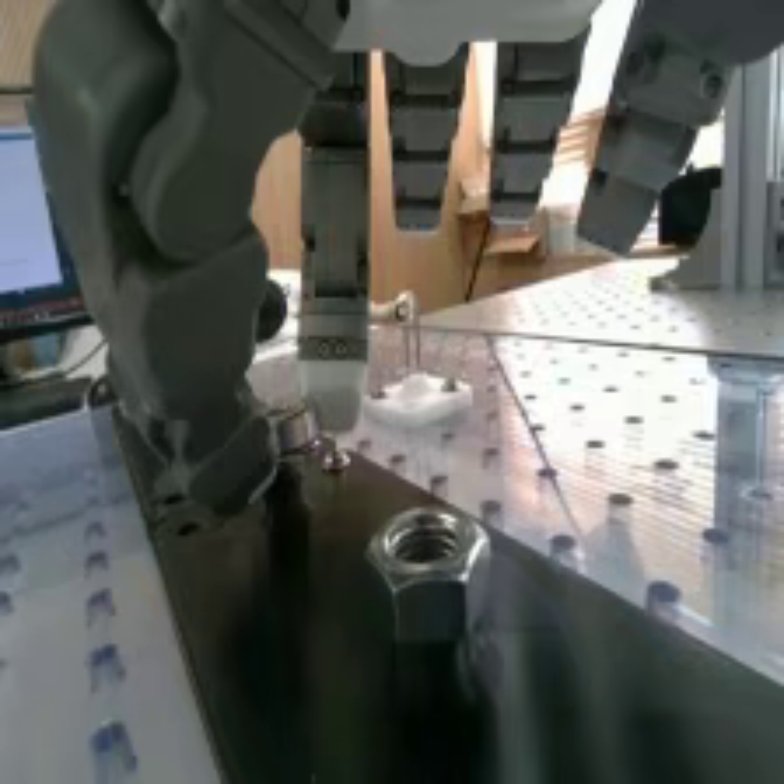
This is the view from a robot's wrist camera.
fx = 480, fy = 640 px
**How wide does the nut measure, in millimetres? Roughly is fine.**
18

